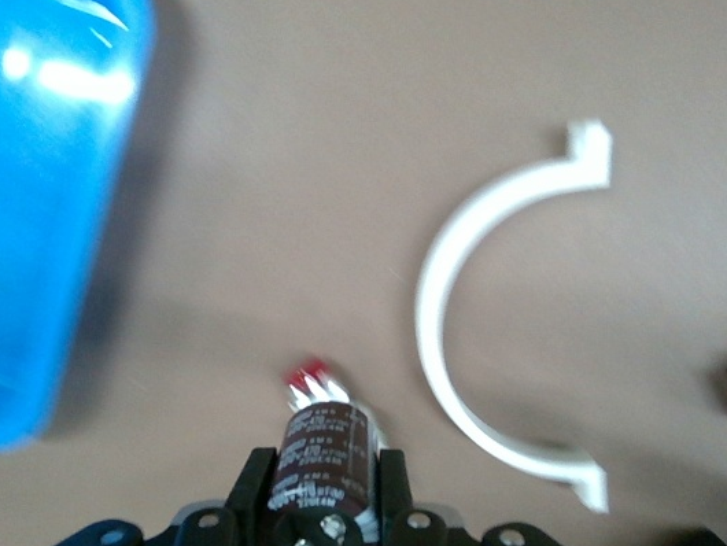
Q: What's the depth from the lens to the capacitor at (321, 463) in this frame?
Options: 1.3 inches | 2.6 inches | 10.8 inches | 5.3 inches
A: 5.3 inches
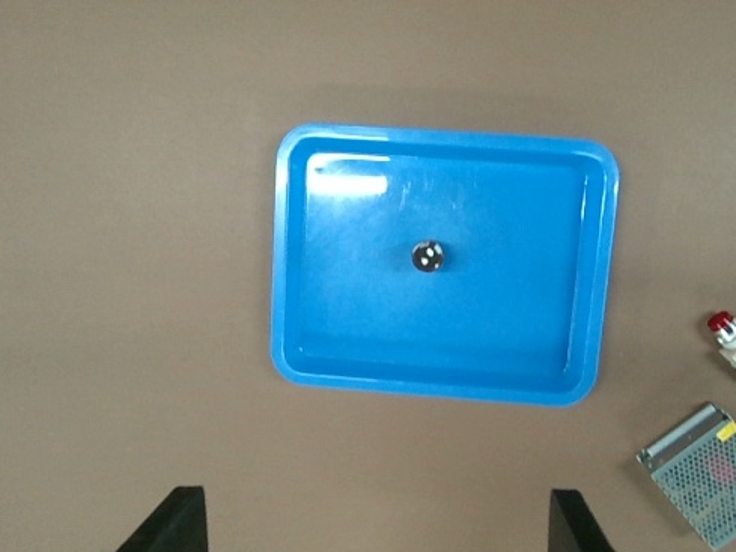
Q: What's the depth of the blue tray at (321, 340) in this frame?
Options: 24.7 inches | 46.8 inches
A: 24.7 inches
